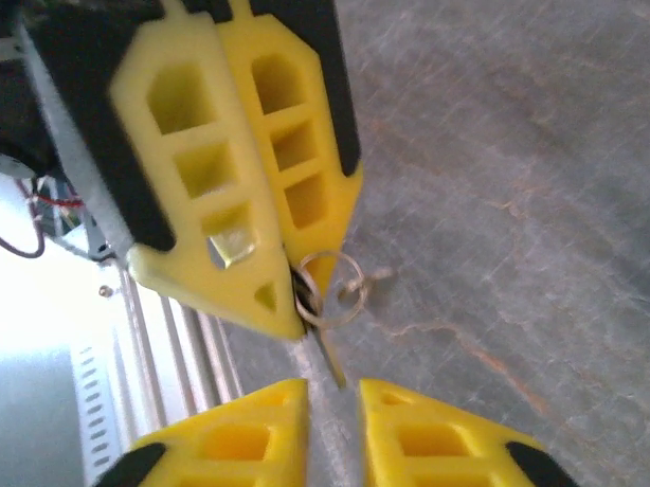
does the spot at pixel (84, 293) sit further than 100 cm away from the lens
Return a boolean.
False

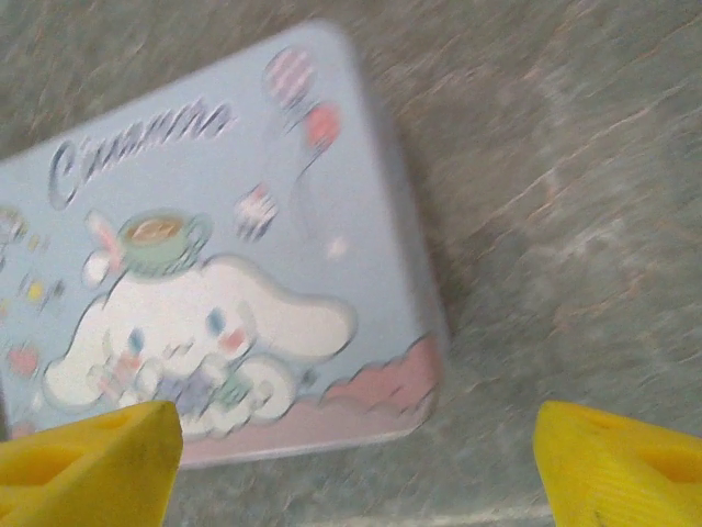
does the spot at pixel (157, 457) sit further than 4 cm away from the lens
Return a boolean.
True

